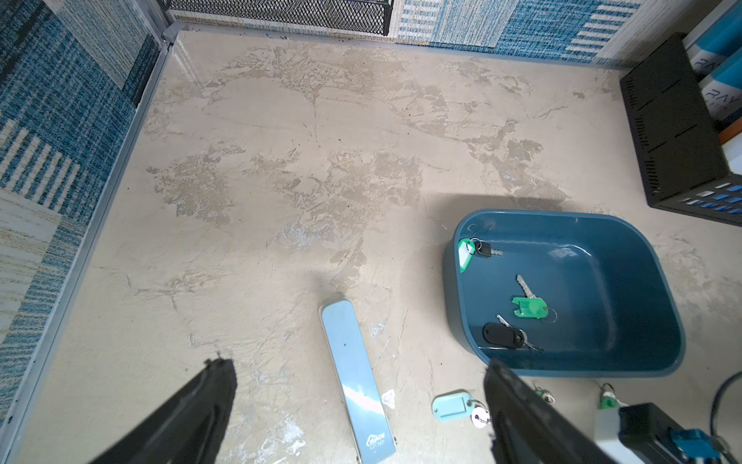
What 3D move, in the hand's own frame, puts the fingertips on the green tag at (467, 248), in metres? 0.143 metres right; 0.093 metres down; 0.231 metres forward
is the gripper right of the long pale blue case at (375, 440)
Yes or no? no
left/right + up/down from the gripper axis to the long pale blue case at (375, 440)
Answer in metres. 0.014 metres right; 0.177 metres down
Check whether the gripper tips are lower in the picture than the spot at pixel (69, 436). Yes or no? no
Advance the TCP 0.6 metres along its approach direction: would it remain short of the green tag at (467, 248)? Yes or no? no
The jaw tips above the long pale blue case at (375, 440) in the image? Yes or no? yes
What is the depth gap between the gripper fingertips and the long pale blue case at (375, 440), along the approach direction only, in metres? roughly 0.063 metres
